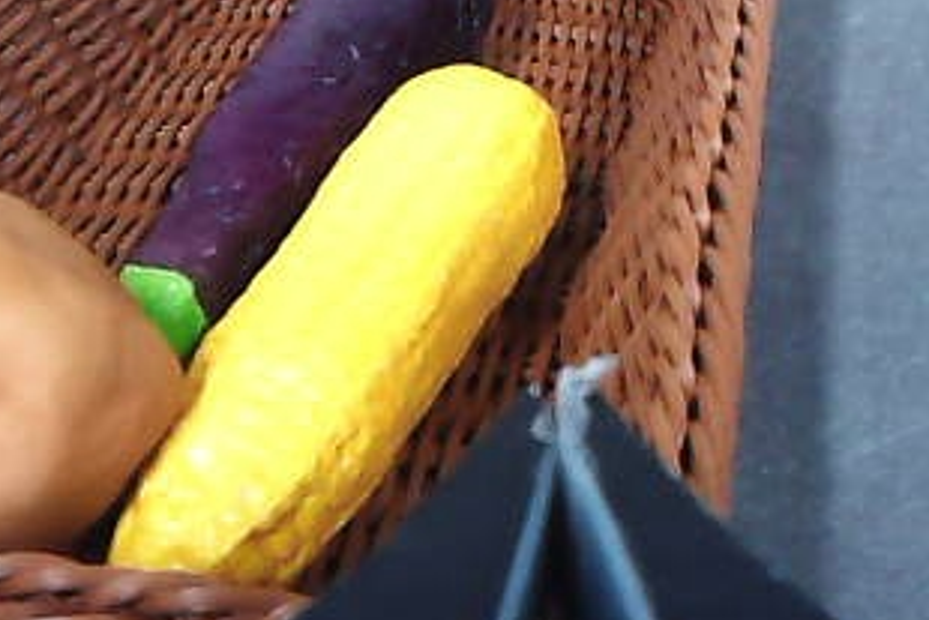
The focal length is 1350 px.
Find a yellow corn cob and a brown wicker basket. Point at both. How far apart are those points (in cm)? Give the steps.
Yellow corn cob: at (322, 369), depth: about 21.9 cm
Brown wicker basket: at (43, 49), depth: about 32.5 cm
Difference across the image: about 10.5 cm
Depth difference = 32.5 - 21.9 = 10.6 cm
Total distance = sqrt(difference across the image^2 + depth difference^2) = sqrt(10.5^2 + 10.6^2) = 14.9 cm
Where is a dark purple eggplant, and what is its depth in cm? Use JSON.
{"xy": [394, 4], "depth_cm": 30.8}
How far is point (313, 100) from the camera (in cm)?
28.6
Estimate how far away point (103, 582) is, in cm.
17.3
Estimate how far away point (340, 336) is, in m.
0.224
